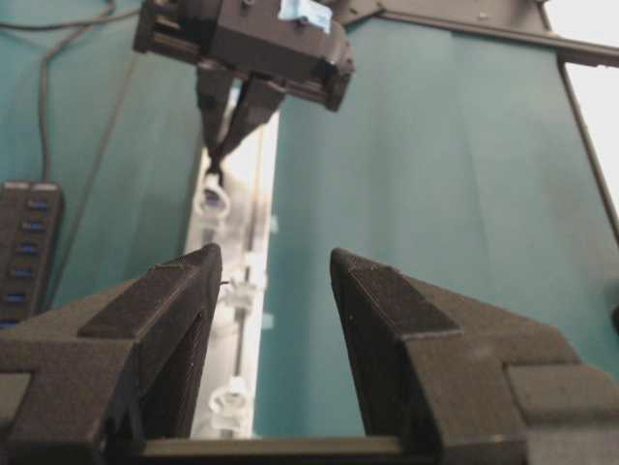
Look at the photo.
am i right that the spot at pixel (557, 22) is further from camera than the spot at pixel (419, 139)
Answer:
Yes.
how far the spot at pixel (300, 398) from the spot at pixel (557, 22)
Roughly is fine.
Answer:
My estimate is 631 mm.
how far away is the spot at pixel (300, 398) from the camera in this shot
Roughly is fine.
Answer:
It's about 414 mm away.
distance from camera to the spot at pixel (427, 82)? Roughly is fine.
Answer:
Its depth is about 660 mm.
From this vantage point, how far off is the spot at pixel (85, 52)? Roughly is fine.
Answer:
About 609 mm.
